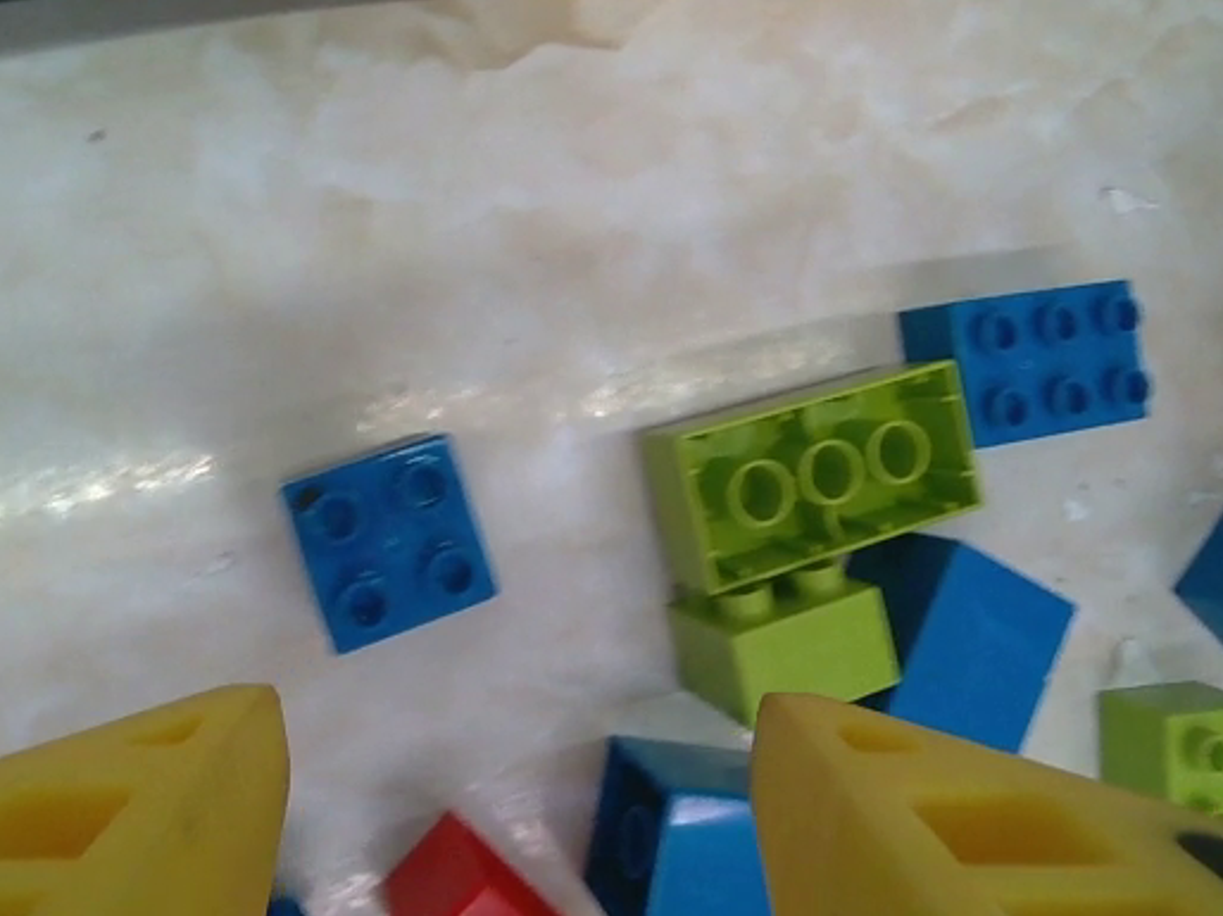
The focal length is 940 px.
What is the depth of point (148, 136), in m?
0.177
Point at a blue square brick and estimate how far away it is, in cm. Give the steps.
Pixel: (391, 543)
Edges: (360, 455), (418, 626)
Size in pixels = sqrt((418 - 360)**2 + (626 - 455)**2) = 181 px
Real size ~ 3.2 cm
Depth = focal length * real size / size in pixels = 940 * 3.2 / 181 = 16.6 cm
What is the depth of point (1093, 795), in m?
0.069
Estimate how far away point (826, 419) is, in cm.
19.0
